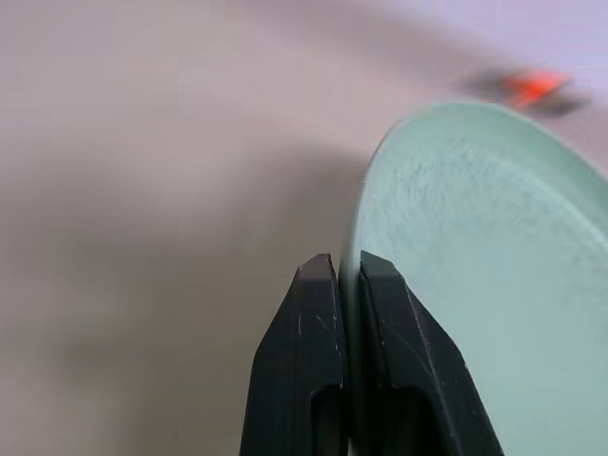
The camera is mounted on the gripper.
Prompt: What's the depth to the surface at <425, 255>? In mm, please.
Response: 136mm

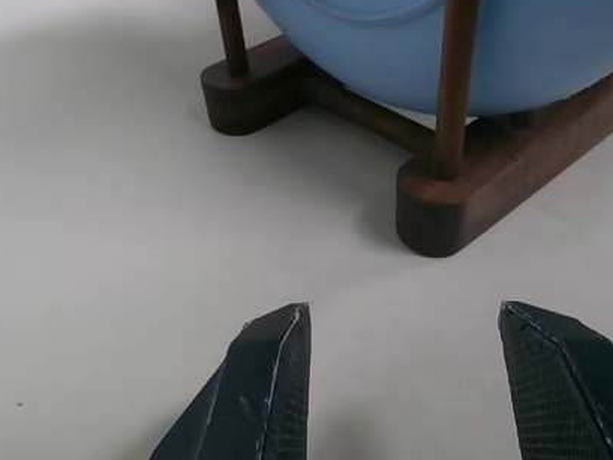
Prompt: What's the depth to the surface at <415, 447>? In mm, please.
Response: 119mm

